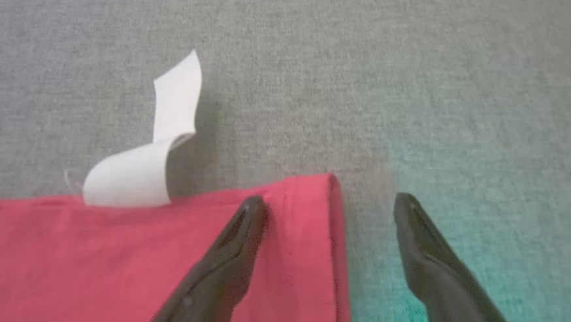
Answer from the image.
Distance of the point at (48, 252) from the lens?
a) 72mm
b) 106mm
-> b
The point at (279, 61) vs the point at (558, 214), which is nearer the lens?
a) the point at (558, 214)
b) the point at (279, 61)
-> a
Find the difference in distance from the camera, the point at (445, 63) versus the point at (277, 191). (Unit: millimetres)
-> 22mm
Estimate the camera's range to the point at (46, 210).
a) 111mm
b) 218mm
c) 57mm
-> a
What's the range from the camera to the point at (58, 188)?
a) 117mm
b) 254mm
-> a
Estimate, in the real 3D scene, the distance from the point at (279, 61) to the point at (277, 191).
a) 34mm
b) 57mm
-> b
